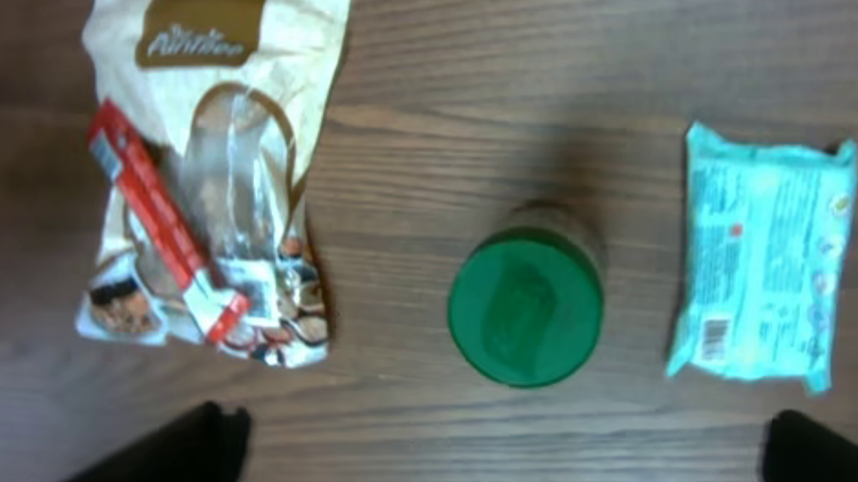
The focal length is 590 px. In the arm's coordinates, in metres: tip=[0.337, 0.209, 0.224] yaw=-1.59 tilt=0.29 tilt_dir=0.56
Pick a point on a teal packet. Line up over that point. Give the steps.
Teal packet: pixel (771, 194)
Where the gripper would land: (569, 225)
Gap right in the image ≈ 0.092 m
Gap up in the image ≈ 0.014 m
Image right, in the arm's axes = (cos(yaw), sin(yaw)) = (cos(-1.59), sin(-1.59)) = (-0.019, -1.000)
Image up, in the arm's axes = (-sin(yaw), cos(yaw)) = (1.000, -0.019)
Move = gap right × image right + gap up × image up = 0.092 × (-0.019, -1.000) + 0.014 × (1.000, -0.019) = (0.012, -0.092) m
Target = tip + move = (0.337, 0.209) + (0.012, -0.092) = (0.349, 0.117) m
Length of the move = √(0.012² + (-0.092)²) = 0.093 m
Lined up before the move (within 0.02 m)? 0.093 ≥ 0.02, so no
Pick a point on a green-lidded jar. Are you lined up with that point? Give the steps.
Green-lidded jar: pixel (528, 285)
Where the gripper would land: (569, 225)
Gap right in the image ≈ -0.015 m
Gap up in the image ≈ -0.019 m
Image right, in the arm's axes = (cos(yaw), sin(yaw)) = (cos(-1.59), sin(-1.59)) = (-0.019, -1.000)
Image up, in the arm's axes = (-sin(yaw), cos(yaw)) = (1.000, -0.019)
Move = gap right × image right + gap up × image up = -0.015 × (-0.019, -1.000) + (-0.019) × (1.000, -0.019) = (-0.019, 0.015) m
Target = tip + move = (0.337, 0.209) + (-0.019, 0.015) = (0.318, 0.224) m
Length of the move = √((-0.019)² + 0.015²) = 0.024 m
Lined up (within 0.02 m)? 0.024 ≥ 0.02, so no
